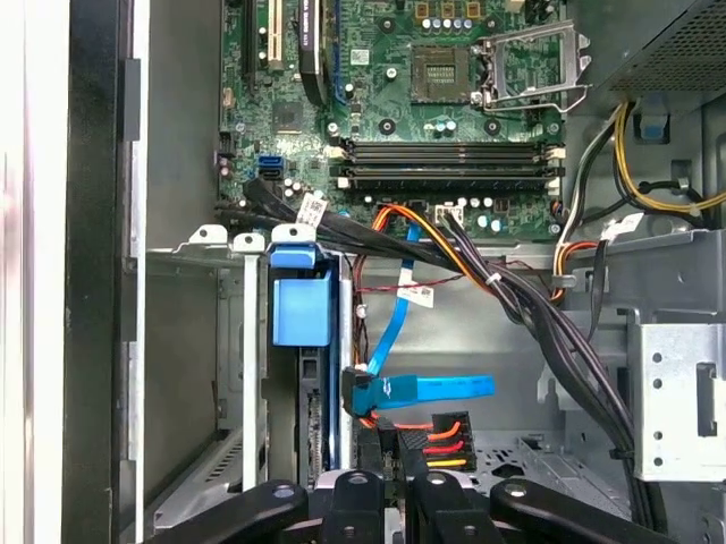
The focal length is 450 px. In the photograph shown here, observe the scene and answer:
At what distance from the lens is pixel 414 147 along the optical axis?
0.313 meters

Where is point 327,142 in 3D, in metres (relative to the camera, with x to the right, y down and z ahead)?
(-0.023, -0.096, 0.321)

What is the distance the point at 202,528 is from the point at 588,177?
31.9cm

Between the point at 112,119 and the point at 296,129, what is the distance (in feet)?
0.558

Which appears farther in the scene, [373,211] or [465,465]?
[373,211]

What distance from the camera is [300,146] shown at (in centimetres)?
32.0

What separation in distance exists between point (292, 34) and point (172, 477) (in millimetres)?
300

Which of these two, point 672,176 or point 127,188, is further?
point 672,176

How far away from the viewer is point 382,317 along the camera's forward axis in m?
0.334

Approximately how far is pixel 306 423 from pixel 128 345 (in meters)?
0.075

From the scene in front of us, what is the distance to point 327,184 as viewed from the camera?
1.048 feet

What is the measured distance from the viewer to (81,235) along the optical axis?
16.3 centimetres

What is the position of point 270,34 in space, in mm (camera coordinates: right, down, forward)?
(-62, -168, 310)

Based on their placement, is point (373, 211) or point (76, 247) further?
point (373, 211)

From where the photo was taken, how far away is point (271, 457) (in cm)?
18.1

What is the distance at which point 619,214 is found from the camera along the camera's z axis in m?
0.326

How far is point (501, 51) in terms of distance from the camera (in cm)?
31.4
